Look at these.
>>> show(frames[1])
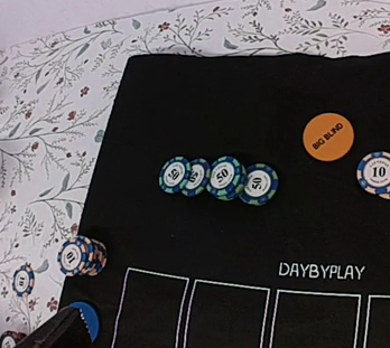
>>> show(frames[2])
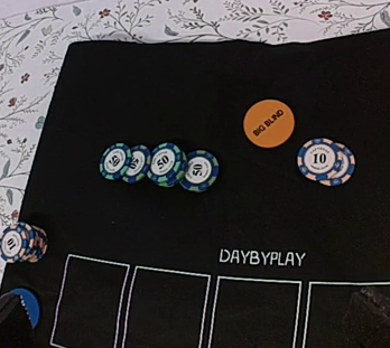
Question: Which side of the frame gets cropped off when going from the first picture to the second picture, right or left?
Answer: left

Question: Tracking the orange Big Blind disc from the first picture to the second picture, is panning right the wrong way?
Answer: yes

